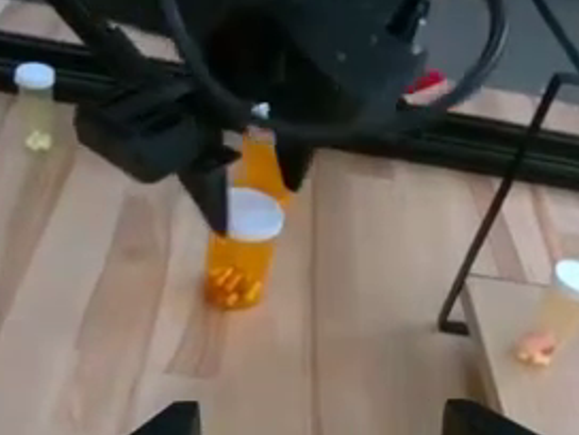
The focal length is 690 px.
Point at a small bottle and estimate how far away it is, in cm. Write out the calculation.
Position in the image: (32, 71)
Edges: (35, 62), (35, 150)
Size in pixels = 150 − 62 = 88 px
Real size ≈ 6.5 cm
Distance from the camera = focal length × real size / size in pixels = 690 × 6.5 / 88 = 51.0 cm
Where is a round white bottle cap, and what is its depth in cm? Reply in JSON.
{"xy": [256, 210], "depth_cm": 41.7}
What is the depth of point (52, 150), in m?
0.537
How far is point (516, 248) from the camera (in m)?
0.550
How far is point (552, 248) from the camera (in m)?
0.559
